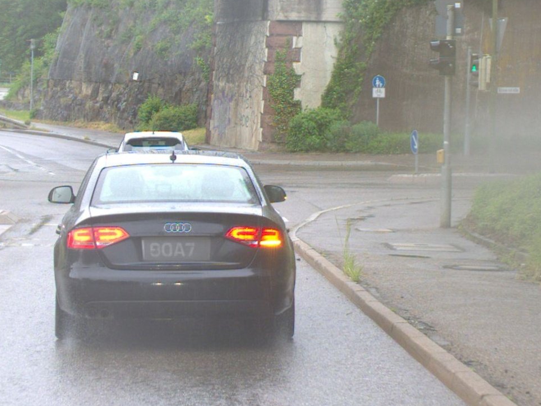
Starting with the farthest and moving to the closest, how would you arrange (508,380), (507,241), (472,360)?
(507,241) > (472,360) > (508,380)

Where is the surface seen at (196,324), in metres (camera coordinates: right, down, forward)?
(-0.50, 0.81, 12.95)

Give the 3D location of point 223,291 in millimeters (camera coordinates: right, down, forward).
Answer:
(-317, 591, 12966)

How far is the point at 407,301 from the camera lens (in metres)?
17.2

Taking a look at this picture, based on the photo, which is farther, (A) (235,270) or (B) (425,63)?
(B) (425,63)

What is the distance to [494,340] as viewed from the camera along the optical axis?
14.0m

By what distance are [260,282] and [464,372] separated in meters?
1.73

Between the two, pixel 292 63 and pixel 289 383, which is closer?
pixel 289 383

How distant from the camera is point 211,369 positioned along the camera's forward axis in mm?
12750

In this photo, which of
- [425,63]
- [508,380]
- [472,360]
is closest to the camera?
[508,380]

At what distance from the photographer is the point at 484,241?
26541mm

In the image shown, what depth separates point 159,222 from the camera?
42.7 feet

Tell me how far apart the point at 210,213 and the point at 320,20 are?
2027 inches

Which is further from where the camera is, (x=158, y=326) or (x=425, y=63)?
(x=425, y=63)

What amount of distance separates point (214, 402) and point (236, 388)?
1.70 metres

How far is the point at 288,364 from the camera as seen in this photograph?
13108mm

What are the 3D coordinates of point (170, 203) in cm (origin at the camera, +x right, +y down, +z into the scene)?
(-68, 0, 1306)

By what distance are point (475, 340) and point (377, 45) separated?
50363mm

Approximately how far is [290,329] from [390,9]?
5128 centimetres

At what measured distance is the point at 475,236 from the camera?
28.1 metres

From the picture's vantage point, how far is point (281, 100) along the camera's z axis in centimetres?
6501

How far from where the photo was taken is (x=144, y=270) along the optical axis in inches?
510

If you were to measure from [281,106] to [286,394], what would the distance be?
171 ft
